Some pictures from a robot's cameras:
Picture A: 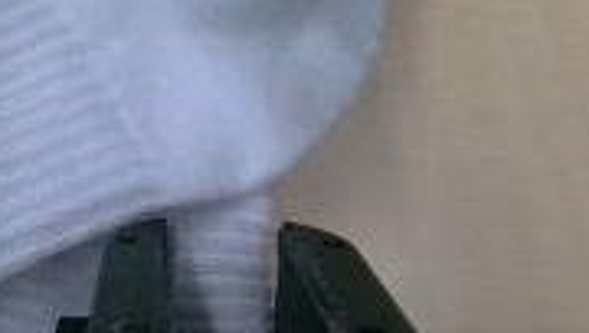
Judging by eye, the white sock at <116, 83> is 4 inches from the camera.
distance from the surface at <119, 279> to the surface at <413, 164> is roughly 3 inches
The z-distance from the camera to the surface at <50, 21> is 4 inches.
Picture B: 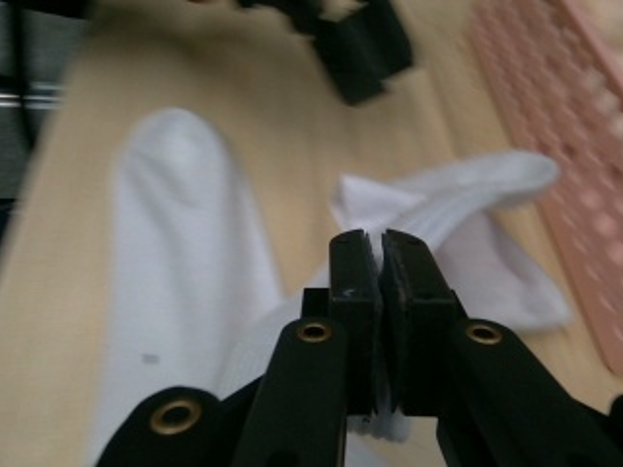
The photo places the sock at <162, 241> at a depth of 8 inches.
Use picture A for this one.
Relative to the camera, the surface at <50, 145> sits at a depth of 4 inches.
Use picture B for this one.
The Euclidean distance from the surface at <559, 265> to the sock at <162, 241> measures 8 inches.
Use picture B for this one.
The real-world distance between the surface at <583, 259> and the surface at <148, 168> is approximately 9 inches.
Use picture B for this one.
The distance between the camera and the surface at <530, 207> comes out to 9 inches.
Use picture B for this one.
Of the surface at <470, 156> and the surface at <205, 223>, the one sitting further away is the surface at <470, 156>.
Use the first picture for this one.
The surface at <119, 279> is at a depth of 3 inches.
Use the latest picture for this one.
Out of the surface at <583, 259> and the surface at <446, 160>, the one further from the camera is the surface at <446, 160>.
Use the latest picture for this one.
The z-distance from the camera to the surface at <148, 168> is 9 inches.
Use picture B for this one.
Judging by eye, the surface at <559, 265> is 8 inches from the camera.
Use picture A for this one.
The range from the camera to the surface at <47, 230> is 3 inches.
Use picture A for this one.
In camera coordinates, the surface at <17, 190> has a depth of 3 inches.
